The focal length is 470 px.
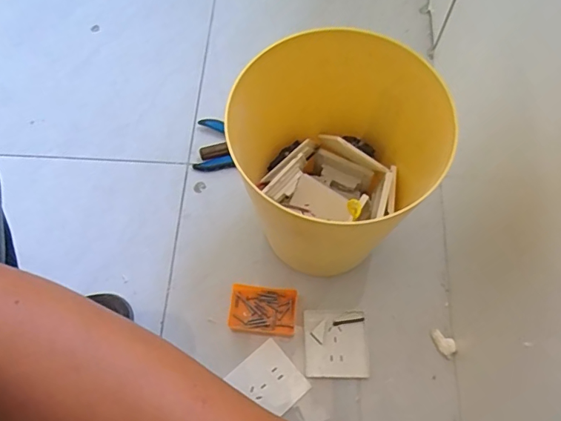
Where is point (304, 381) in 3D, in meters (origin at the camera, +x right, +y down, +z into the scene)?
(0.033, 0.231, 0.639)

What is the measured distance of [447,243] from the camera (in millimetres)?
710

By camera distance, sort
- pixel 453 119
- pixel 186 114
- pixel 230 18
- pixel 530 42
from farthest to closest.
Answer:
pixel 230 18
pixel 186 114
pixel 530 42
pixel 453 119

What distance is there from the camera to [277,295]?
2.231 ft

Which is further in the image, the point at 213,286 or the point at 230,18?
the point at 230,18

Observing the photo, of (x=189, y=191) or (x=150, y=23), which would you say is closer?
(x=189, y=191)

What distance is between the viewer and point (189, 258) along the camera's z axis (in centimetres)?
72.0

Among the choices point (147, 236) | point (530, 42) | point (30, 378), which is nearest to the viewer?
point (30, 378)

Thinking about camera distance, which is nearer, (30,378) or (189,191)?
(30,378)

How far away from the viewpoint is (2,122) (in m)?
0.809

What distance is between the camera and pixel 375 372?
0.642 meters

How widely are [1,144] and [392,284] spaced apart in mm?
688

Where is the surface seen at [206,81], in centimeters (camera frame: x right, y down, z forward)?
(-13.2, -23.0, 83.2)

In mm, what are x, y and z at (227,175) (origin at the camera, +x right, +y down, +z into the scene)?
(-87, -58, 769)

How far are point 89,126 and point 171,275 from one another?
1.061 feet

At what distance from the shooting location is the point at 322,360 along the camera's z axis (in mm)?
647

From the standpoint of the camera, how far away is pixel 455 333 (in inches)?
26.37

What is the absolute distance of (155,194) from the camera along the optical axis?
2.496 feet

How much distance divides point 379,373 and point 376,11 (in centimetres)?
64.4

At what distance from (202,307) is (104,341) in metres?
0.434

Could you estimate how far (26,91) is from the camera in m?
0.848

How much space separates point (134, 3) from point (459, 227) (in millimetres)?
740

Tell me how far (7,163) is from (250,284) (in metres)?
0.474
